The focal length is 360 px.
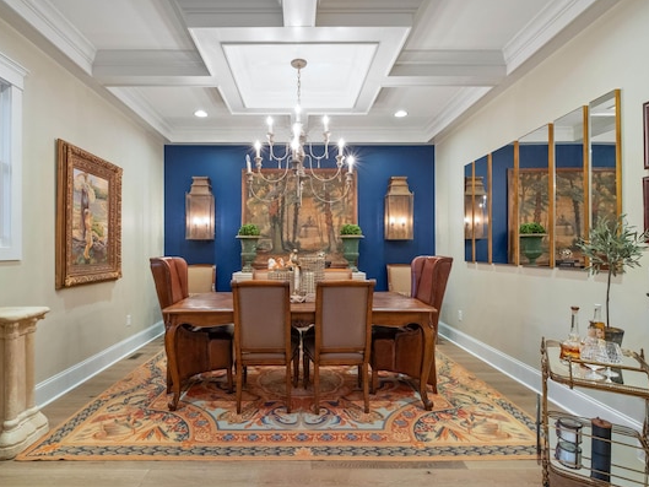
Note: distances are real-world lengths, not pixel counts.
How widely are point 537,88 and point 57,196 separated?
13.6 feet

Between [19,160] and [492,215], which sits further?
[492,215]

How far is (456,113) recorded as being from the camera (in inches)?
172

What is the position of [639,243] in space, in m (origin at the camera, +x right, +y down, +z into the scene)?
(1.83, 0.00, 2.25)

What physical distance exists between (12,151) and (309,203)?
3524 mm

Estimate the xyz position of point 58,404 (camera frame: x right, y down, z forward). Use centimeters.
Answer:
(-206, 124, 265)

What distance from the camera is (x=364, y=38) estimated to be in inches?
112

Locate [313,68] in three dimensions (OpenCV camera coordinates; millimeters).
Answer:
(-114, -1657, 3471)

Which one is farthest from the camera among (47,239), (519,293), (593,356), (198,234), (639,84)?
(198,234)

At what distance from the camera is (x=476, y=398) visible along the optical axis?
9.75ft

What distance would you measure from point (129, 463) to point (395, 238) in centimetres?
418

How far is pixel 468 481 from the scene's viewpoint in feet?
6.36

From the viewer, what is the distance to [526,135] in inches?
130

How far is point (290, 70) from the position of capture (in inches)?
138

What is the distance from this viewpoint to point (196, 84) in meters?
3.46

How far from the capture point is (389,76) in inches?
137

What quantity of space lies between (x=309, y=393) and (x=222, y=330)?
0.90 metres

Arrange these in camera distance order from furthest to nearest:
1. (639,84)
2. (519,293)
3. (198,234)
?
(198,234), (519,293), (639,84)

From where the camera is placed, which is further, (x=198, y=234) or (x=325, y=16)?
(x=198, y=234)

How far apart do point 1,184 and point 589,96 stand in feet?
13.5

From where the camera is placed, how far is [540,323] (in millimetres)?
3125

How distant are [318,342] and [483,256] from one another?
235cm

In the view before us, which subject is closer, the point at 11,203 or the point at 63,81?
the point at 11,203
